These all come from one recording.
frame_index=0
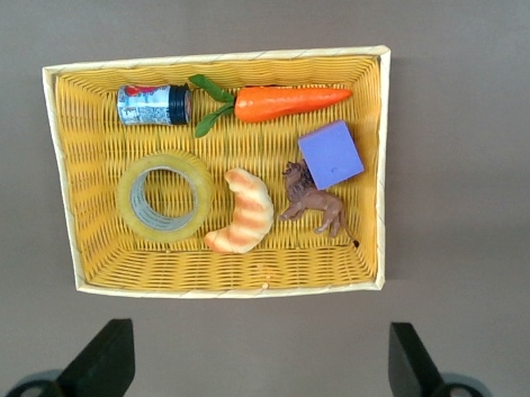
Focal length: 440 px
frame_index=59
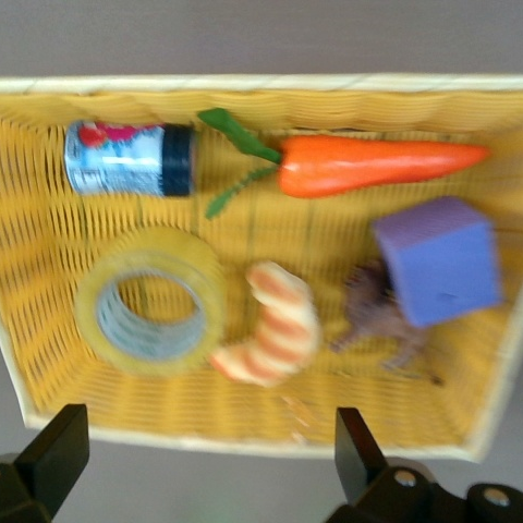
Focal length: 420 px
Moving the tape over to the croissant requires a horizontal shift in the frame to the right.
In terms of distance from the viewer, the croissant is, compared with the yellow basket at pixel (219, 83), farther.
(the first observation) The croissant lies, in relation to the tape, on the right side of it in the image.
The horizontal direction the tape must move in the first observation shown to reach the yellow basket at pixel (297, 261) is right.
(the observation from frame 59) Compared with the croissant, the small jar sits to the left in the photo.
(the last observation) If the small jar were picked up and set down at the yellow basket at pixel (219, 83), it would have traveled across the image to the right.
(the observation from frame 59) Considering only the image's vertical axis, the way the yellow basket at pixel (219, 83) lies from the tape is up.
